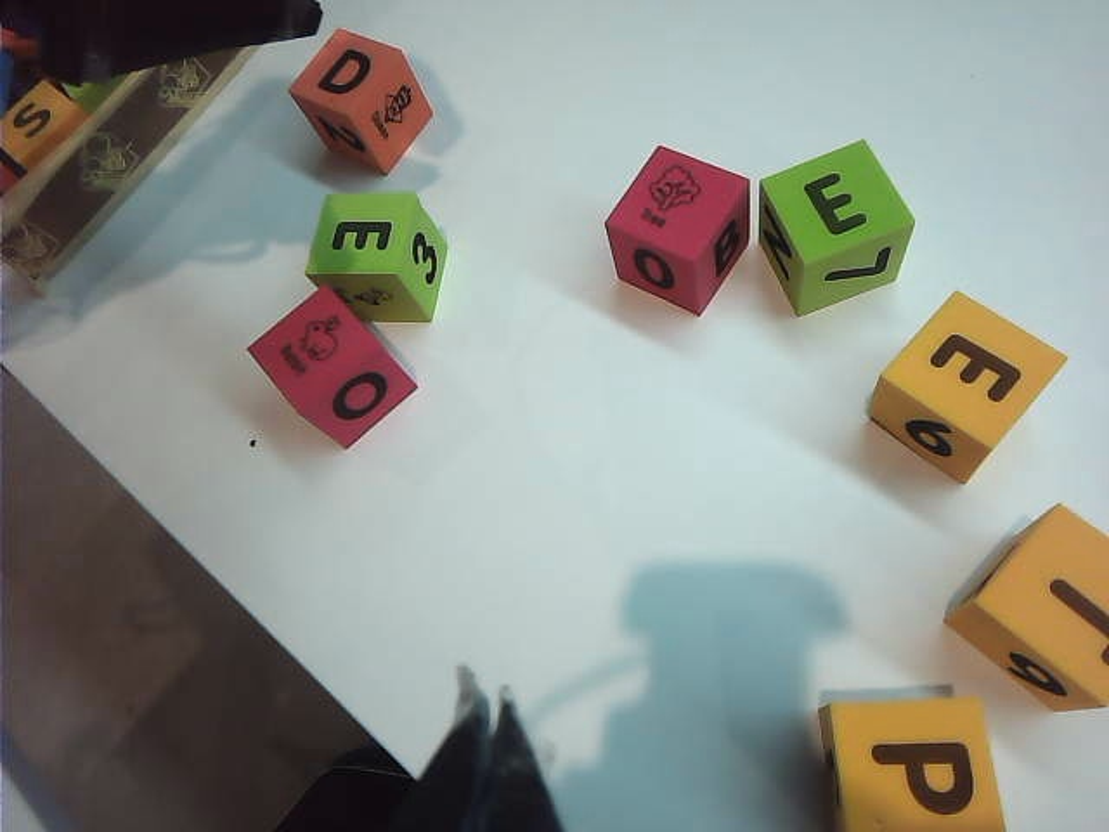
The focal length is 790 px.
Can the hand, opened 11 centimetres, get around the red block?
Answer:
yep
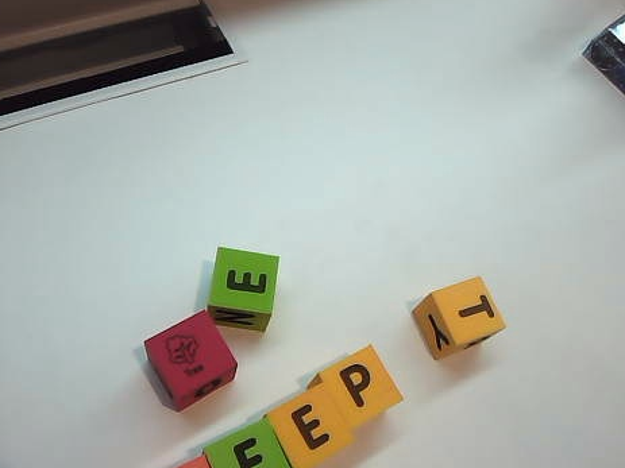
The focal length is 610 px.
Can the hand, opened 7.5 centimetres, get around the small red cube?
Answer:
yep
